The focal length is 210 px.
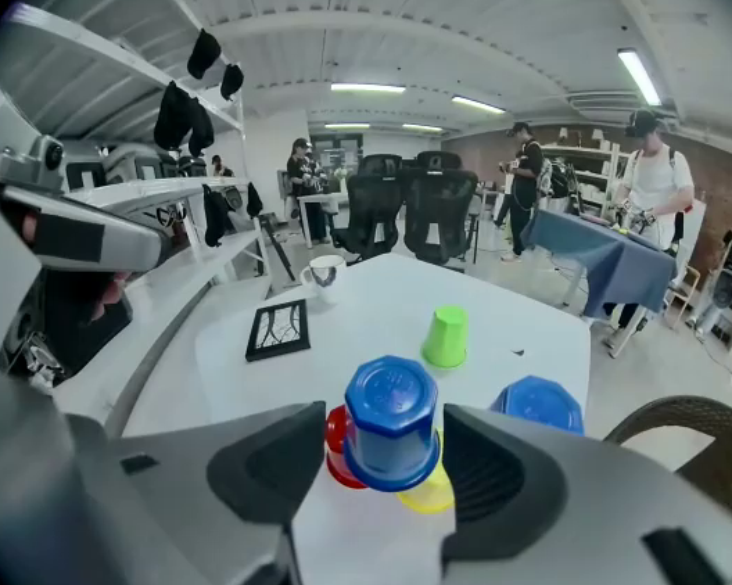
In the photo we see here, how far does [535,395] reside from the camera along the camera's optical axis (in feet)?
0.27

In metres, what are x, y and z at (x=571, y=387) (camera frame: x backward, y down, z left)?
(-0.211, 0.142, -0.309)

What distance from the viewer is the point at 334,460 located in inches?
6.00

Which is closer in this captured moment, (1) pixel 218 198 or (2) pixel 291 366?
(2) pixel 291 366

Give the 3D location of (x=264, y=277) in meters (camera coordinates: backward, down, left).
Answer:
(-1.862, -0.140, 0.946)

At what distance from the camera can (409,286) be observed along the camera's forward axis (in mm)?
514

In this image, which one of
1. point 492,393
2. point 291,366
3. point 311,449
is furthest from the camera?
point 291,366

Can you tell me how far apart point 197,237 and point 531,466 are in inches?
88.01

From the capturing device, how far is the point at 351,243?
1.68 metres

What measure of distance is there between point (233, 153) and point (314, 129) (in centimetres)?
217.7

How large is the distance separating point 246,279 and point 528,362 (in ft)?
7.01

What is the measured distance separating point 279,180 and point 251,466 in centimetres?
518.5

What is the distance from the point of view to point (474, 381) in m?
0.26

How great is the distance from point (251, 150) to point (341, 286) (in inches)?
212.78

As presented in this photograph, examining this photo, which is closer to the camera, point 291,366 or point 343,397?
point 343,397

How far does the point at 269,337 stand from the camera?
1.209 feet

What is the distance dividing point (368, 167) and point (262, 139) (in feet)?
14.65

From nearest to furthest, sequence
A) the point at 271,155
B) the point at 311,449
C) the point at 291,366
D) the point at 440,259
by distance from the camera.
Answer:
the point at 311,449, the point at 291,366, the point at 440,259, the point at 271,155

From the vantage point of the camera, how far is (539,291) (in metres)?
1.68

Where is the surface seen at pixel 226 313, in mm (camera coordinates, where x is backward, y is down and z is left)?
(-1352, 142, 991)

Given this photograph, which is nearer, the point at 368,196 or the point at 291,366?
the point at 291,366

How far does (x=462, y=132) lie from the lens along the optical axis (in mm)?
4554

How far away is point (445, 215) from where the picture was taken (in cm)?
137.5
